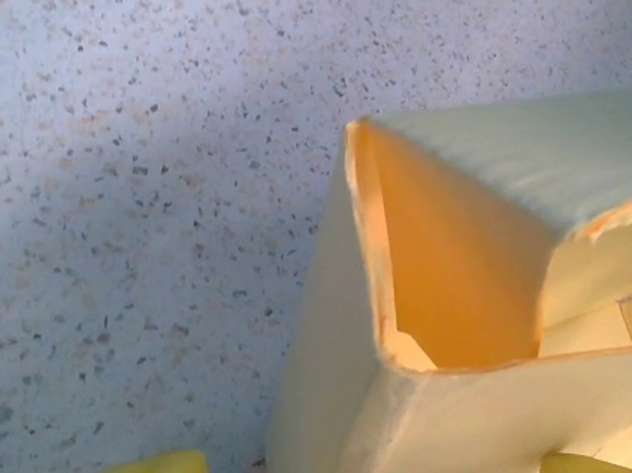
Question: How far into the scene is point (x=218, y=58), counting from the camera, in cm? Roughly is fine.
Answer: roughly 24 centimetres

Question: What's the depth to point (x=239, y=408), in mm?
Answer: roughly 164 millimetres

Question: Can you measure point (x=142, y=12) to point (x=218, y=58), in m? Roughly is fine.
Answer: roughly 0.03 metres

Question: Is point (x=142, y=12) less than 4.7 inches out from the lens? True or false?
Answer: false

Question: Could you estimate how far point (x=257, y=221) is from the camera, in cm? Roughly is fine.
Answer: roughly 20 centimetres

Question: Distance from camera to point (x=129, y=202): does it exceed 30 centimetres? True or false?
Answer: false

